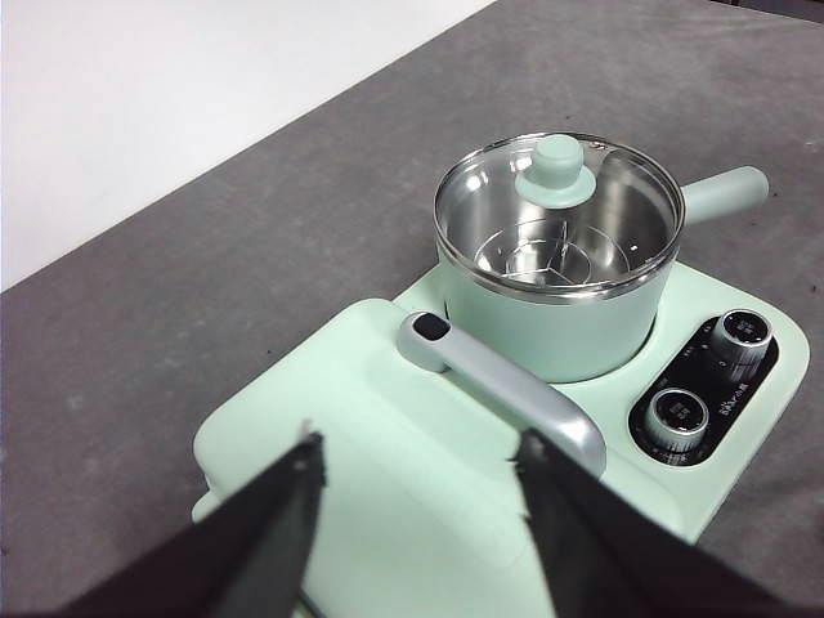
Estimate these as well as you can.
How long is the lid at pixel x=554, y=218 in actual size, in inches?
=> 6.2
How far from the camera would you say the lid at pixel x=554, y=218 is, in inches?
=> 16.7
